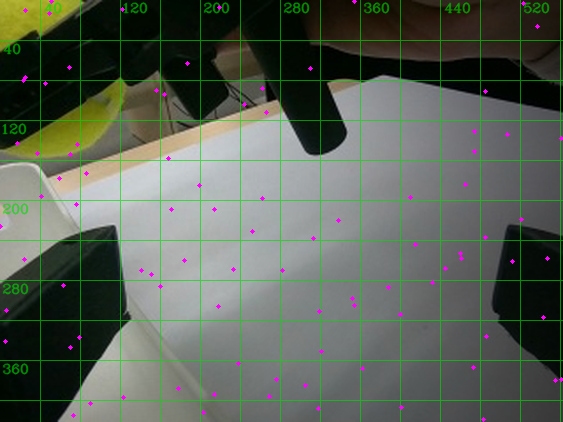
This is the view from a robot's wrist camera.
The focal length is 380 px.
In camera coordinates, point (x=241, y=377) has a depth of 8.8 inches.
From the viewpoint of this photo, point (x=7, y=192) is 10.3 inches away.
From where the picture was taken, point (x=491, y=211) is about 14.0 inches away.
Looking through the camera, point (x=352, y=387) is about 8.5 inches away.
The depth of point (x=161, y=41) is 4.1 inches.
